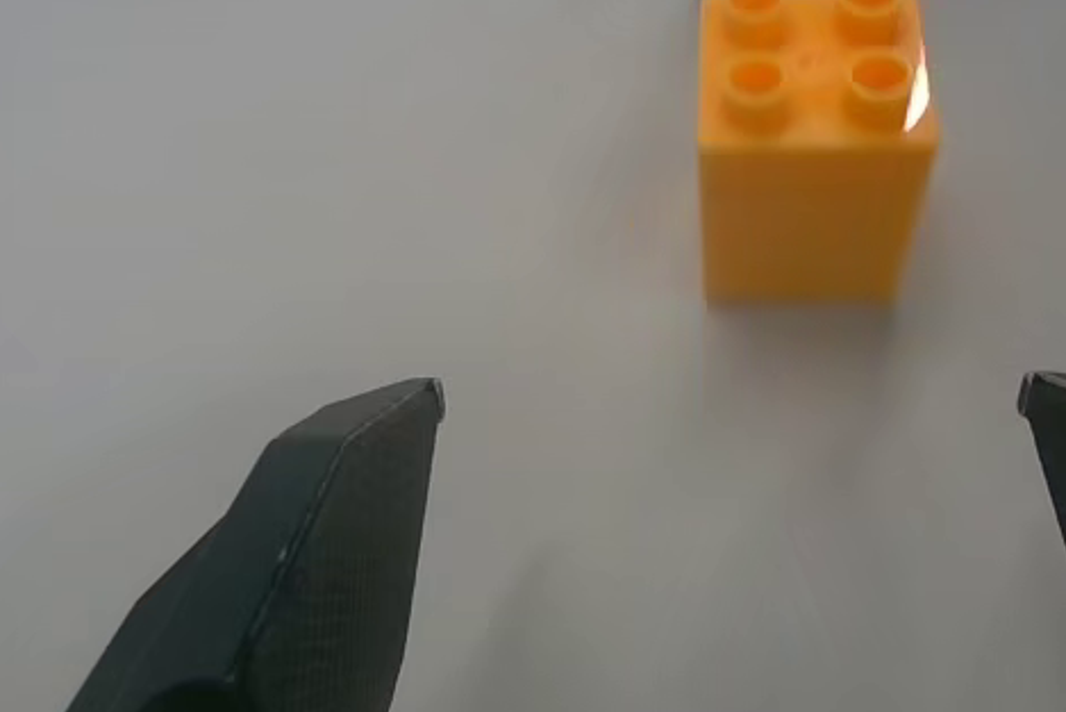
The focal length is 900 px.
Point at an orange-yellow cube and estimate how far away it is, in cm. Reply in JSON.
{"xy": [819, 114], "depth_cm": 12.4}
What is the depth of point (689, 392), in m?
0.143
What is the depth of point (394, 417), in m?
0.086
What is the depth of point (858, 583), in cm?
12.3
